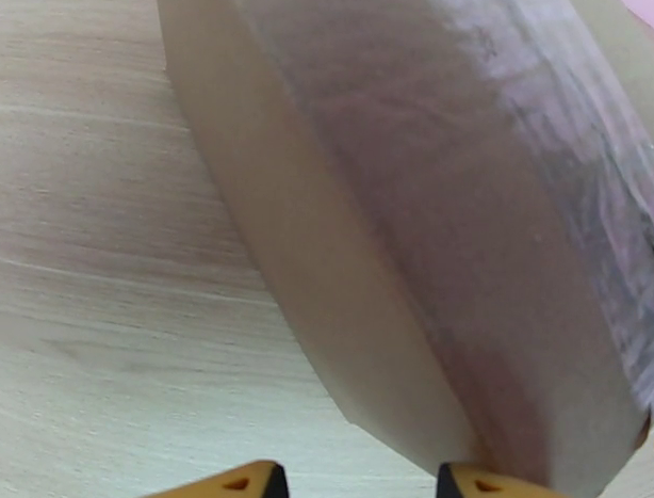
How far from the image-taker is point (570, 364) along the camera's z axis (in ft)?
0.253

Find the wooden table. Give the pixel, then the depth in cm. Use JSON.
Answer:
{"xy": [54, 279], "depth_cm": 20.2}

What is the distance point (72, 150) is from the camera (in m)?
0.217

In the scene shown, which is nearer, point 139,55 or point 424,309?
point 424,309

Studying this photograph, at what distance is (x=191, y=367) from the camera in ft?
0.702

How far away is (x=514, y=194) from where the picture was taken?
7.7 cm

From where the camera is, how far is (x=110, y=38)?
9.23 inches

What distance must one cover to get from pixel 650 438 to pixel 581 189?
35.7 cm

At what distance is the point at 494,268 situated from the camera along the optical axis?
2.97 inches

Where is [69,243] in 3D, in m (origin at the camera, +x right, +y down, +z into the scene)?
(-0.138, -0.003, 0.208)

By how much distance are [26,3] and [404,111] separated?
31.7 cm

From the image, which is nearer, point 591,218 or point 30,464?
point 591,218

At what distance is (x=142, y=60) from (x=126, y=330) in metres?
0.158

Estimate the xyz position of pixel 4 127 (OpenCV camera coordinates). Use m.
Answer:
(-0.198, -0.074, 0.207)

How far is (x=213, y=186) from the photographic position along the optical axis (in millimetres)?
235

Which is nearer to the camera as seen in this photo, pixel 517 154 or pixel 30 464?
pixel 517 154

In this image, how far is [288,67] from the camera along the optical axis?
0.231 feet

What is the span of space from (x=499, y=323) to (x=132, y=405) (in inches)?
7.61
